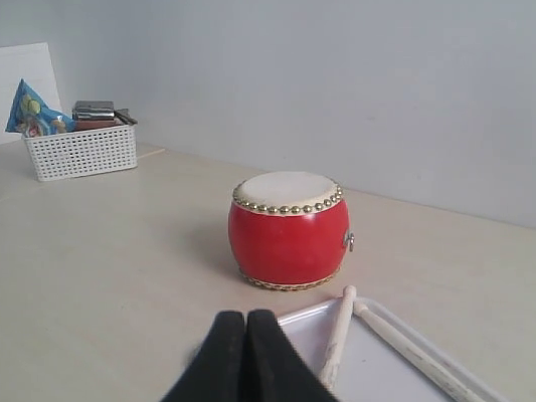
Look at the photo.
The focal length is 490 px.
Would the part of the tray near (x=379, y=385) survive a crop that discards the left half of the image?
yes

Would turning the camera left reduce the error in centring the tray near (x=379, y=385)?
no

